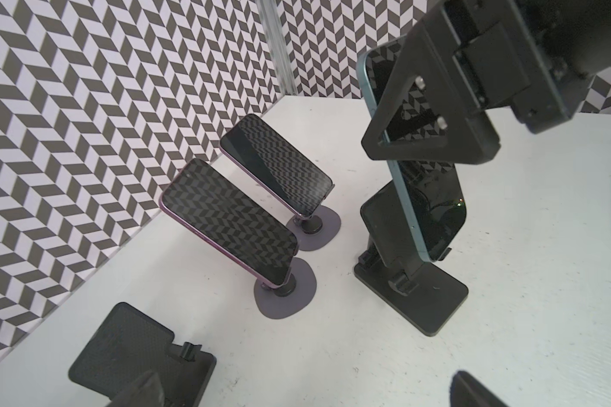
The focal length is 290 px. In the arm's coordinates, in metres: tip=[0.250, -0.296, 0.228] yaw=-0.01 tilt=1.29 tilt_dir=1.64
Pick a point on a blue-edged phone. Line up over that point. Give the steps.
Blue-edged phone: pixel (420, 195)
Where the gripper would land: below the image
Gap right in the image ≈ 0.076 m
Gap up in the image ≈ 0.123 m
Image right, in the arm's axes = (cos(yaw), sin(yaw)) = (cos(-0.01), sin(-0.01)) = (1.000, -0.010)
Image up, in the arm's axes = (-sin(yaw), cos(yaw)) = (0.010, 1.000)
Move = gap right · image right + gap up · image up = 0.076 · (1.000, -0.010) + 0.123 · (0.010, 1.000) = (0.077, 0.122) m
New position = tip + move = (0.250, -0.296) + (0.077, 0.122) = (0.327, -0.174) m
Distance to move = √(0.077² + 0.122²) = 0.144 m
Lined up before moving (within 0.02 m)? 0.144 ≥ 0.02, so no
